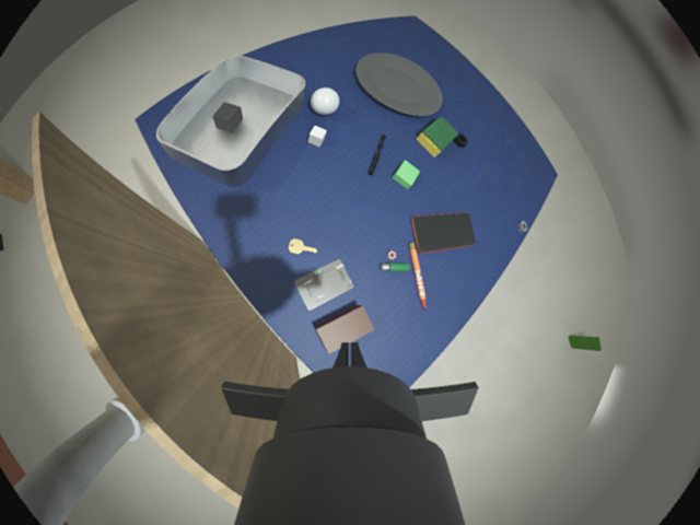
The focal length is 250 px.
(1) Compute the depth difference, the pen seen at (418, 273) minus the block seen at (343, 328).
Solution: It's 7.0 cm farther away.
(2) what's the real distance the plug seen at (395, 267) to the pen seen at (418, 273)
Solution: Looks like 5.0 cm.
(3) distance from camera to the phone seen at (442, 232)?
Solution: The phone seen at (442, 232) sits about 47.4 cm away.
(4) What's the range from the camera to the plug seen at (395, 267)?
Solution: It's 43.3 cm away.
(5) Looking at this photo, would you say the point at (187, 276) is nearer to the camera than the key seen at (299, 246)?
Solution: No
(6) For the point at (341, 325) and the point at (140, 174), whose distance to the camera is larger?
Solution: The point at (140, 174) is farther.
